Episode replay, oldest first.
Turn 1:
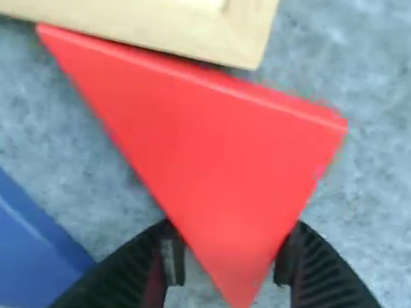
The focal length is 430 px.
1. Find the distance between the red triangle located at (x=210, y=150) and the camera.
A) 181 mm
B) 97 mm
B) 97 mm
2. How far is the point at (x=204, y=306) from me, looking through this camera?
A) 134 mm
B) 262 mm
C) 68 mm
A) 134 mm
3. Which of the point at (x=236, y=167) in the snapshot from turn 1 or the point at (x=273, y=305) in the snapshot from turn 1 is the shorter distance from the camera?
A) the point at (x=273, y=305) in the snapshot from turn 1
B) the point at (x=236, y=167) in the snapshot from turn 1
B) the point at (x=236, y=167) in the snapshot from turn 1
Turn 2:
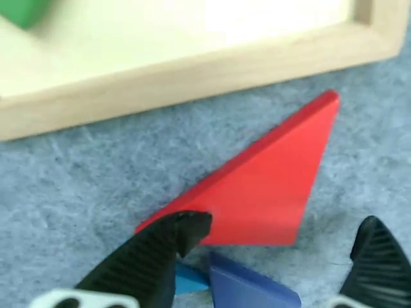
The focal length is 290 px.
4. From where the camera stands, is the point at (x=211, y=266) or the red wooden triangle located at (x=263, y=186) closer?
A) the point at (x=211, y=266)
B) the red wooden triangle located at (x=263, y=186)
B) the red wooden triangle located at (x=263, y=186)
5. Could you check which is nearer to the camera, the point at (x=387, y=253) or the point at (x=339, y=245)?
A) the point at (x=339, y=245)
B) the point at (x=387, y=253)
B) the point at (x=387, y=253)
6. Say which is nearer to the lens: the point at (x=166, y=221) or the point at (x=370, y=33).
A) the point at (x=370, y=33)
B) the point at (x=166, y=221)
A) the point at (x=370, y=33)
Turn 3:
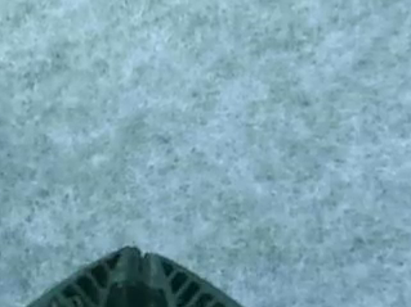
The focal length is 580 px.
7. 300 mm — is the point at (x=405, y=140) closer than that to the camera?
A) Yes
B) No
A) Yes
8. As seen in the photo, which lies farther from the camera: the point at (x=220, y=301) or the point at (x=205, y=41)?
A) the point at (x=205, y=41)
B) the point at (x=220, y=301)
A) the point at (x=205, y=41)
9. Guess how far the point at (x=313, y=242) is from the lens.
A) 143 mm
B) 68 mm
A) 143 mm
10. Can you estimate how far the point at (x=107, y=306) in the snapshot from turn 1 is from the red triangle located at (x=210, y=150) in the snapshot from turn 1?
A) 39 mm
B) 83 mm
A) 39 mm
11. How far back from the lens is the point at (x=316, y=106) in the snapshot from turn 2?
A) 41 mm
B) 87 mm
B) 87 mm
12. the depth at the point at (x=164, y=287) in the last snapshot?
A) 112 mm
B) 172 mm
A) 112 mm
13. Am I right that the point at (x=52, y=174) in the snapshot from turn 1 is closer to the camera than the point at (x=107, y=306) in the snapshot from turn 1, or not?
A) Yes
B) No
B) No
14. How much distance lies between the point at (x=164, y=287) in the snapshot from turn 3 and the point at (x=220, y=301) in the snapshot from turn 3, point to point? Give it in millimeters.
12 mm
